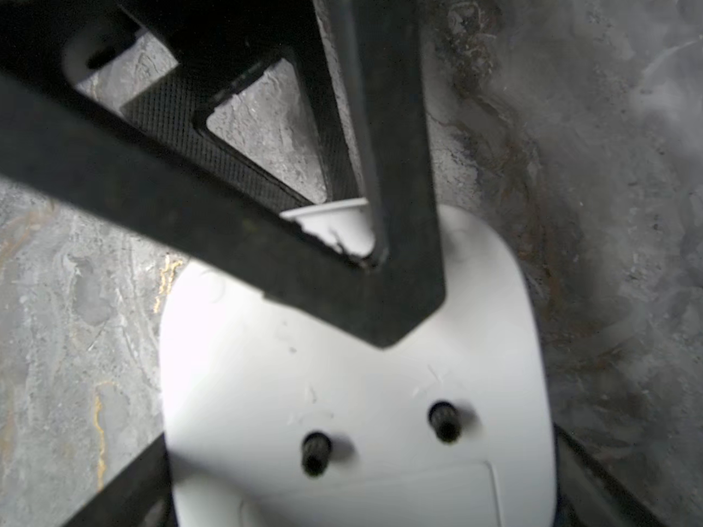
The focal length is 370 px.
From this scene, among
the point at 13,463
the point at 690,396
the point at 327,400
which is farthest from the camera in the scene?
the point at 13,463

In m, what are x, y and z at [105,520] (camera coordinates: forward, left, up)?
(0.074, 0.046, -0.045)

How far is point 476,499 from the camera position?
8.3cm

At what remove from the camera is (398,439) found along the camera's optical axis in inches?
3.28

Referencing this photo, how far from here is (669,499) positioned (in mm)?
137

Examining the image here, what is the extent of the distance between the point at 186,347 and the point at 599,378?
150mm

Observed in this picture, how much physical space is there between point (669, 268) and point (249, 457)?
16.8 centimetres

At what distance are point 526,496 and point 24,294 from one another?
8.70 inches

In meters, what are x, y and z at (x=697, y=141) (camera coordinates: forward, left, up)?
(0.146, -0.147, 0.049)

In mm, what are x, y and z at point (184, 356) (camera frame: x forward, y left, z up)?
(85, 37, -19)

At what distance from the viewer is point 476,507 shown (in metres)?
0.083

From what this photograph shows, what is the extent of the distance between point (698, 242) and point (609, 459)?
0.089 meters

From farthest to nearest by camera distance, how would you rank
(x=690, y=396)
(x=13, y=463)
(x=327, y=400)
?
1. (x=13, y=463)
2. (x=690, y=396)
3. (x=327, y=400)

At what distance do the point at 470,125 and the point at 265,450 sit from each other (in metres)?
0.143

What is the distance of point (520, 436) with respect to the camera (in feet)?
0.271

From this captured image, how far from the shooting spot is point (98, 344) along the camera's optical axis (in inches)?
6.86

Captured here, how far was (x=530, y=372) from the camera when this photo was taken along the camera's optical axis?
83mm

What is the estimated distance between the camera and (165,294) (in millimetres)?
172

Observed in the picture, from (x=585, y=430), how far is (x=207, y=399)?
140 millimetres

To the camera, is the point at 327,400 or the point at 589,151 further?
the point at 589,151

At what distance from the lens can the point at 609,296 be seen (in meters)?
0.146

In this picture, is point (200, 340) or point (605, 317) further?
point (605, 317)

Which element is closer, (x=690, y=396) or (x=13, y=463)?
(x=690, y=396)
